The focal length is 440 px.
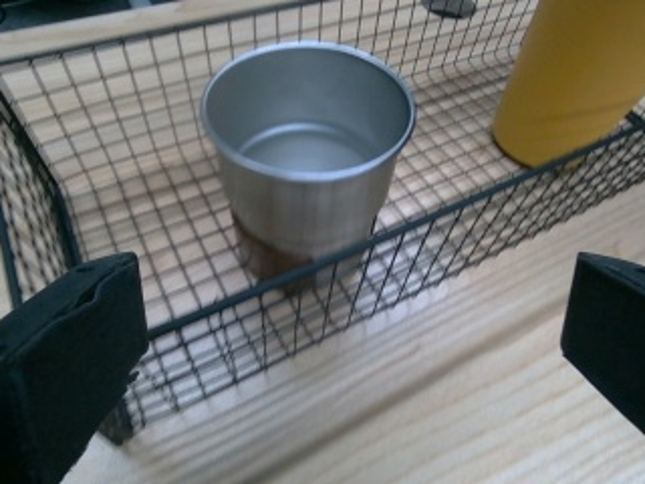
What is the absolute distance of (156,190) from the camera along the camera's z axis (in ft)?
0.780

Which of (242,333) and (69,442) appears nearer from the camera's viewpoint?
(69,442)

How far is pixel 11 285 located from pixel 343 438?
130mm

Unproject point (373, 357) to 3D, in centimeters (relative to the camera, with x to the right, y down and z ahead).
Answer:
(2.3, 5.2, 19.6)

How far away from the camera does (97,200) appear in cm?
23.1

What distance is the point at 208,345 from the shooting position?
0.631ft

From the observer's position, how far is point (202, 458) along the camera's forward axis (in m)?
0.167

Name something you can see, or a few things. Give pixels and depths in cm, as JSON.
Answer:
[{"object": "steel cup", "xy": [313, 152], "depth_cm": 20.8}]

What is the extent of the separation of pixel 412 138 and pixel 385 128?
9.6 cm

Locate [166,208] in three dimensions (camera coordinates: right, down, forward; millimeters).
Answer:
(-84, -18, 232)

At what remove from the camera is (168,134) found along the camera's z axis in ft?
0.863

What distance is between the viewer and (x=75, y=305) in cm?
6.6

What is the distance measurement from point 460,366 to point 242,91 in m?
0.153

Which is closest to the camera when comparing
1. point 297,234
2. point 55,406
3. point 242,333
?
point 55,406

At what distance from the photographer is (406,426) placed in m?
0.181

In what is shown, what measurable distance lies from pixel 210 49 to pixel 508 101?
0.209 m

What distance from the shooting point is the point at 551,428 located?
0.186 meters

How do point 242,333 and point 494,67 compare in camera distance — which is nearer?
point 242,333
